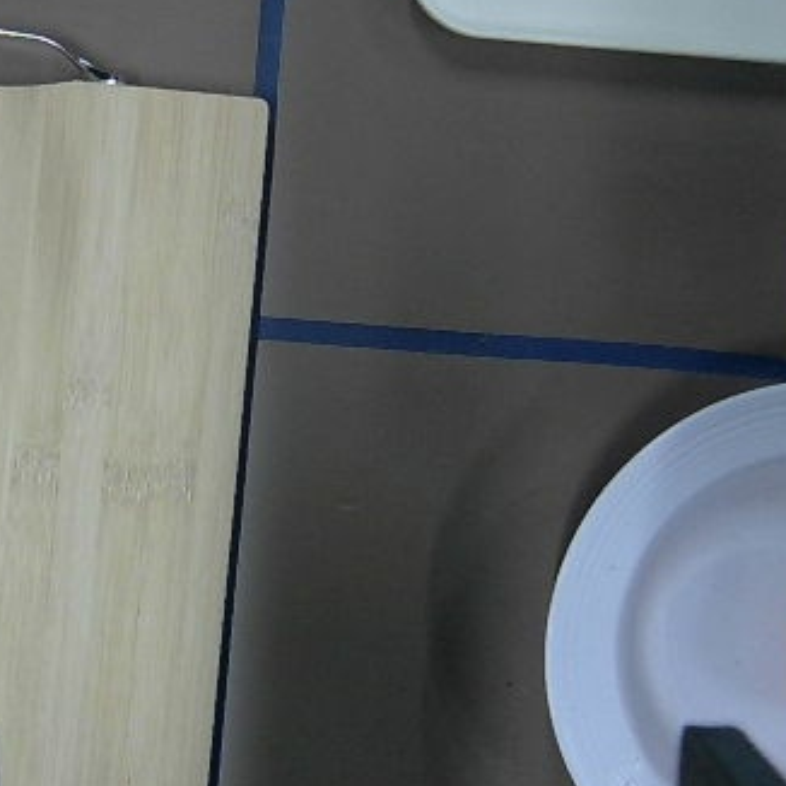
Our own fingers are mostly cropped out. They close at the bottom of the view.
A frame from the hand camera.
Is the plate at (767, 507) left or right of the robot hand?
right
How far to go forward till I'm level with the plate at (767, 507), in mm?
310
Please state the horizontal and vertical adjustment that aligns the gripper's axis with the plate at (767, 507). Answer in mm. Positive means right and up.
(212, -40)
